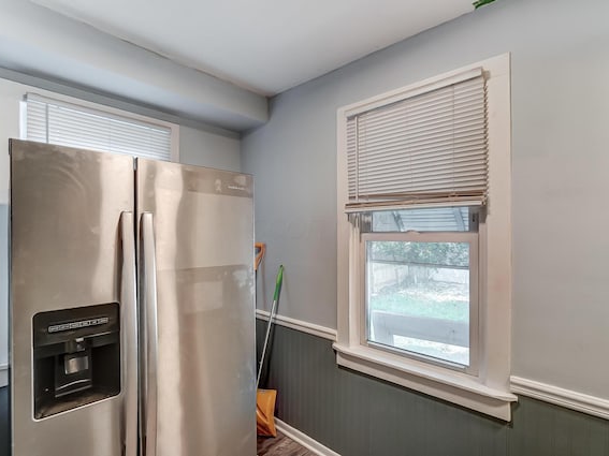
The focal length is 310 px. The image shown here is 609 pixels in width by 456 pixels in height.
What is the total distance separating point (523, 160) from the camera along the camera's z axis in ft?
4.00

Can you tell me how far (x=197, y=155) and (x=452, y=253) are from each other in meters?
1.90

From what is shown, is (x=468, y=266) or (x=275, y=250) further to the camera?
(x=275, y=250)

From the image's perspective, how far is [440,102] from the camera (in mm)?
1450

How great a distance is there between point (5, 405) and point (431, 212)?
91.6 inches

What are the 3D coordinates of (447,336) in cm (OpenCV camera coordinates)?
(72, 54, 152)

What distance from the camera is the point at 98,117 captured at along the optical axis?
6.32ft

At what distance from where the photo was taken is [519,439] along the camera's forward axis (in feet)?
4.02

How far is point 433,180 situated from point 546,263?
1.89ft

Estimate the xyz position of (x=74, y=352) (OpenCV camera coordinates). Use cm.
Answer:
(-82, 44, 114)

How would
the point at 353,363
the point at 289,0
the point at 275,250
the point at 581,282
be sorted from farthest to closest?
1. the point at 275,250
2. the point at 353,363
3. the point at 289,0
4. the point at 581,282

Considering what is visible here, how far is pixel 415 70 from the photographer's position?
5.11 feet

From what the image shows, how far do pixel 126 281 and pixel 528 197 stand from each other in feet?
5.24

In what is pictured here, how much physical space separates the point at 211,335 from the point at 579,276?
1.51 metres

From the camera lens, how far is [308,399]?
2.05 meters

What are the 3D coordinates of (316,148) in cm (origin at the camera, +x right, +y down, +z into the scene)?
(8, -52, 203)

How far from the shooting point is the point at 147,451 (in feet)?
3.94

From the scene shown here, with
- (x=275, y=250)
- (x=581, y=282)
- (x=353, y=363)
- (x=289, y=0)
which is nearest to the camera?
(x=581, y=282)

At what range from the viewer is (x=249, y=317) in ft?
5.17

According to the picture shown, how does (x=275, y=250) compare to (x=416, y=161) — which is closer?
(x=416, y=161)

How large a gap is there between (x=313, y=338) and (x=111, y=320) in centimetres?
122

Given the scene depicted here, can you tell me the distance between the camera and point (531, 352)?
121 centimetres

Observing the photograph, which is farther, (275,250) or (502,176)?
(275,250)
